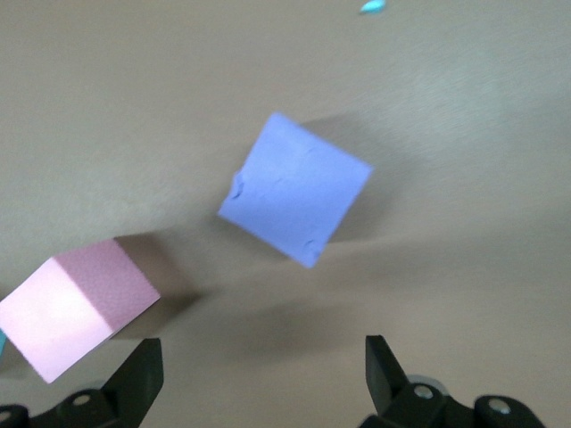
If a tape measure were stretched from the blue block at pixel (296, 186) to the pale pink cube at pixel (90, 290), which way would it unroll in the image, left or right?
Left.
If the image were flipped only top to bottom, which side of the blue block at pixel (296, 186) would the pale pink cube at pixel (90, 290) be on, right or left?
Left.
